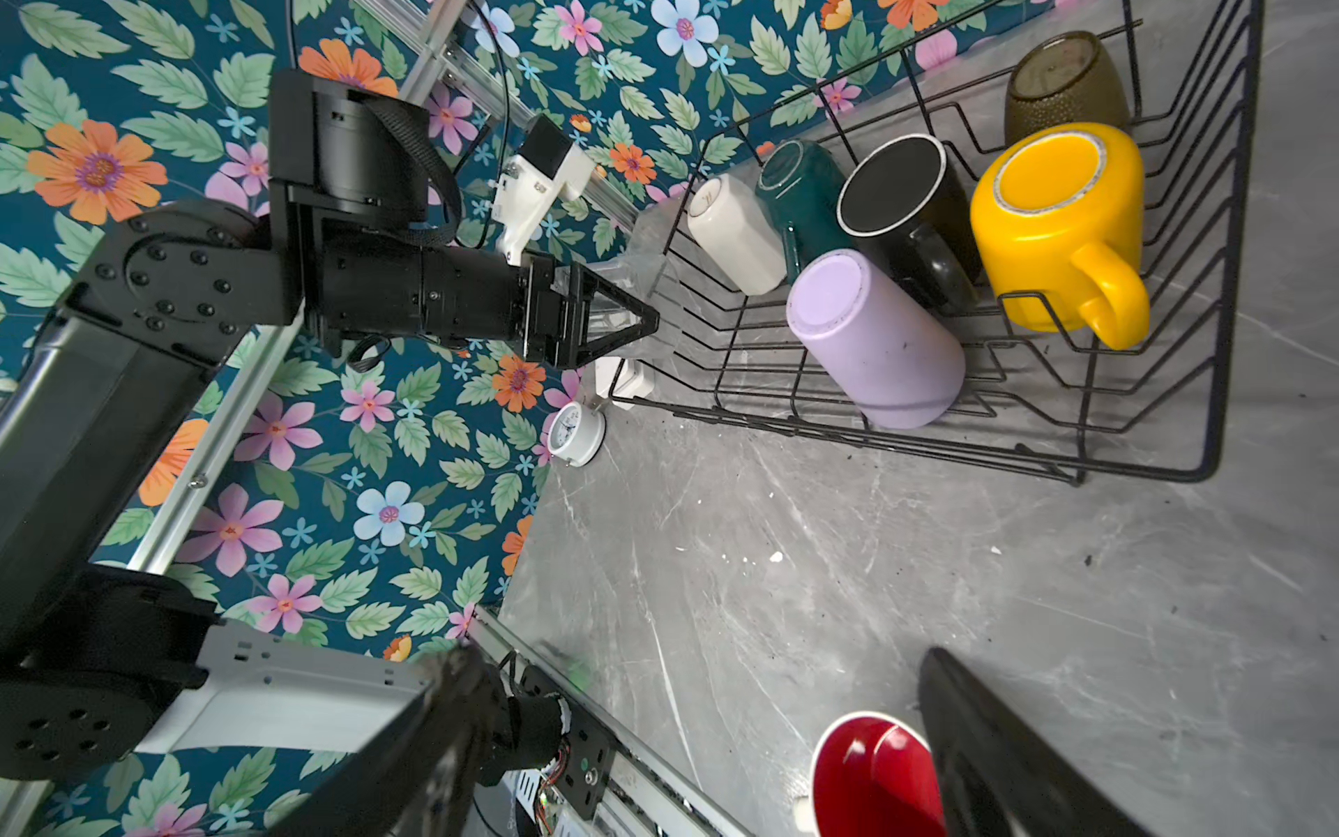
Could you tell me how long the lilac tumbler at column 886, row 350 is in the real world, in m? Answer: Measured end to end, the lilac tumbler at column 886, row 350 is approximately 0.143 meters.
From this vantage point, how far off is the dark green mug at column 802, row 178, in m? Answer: Seen from the camera, the dark green mug at column 802, row 178 lies at a depth of 0.393 meters.
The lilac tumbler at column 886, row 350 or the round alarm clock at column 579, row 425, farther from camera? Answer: Of the lilac tumbler at column 886, row 350 and the round alarm clock at column 579, row 425, the more remote from the camera is the round alarm clock.
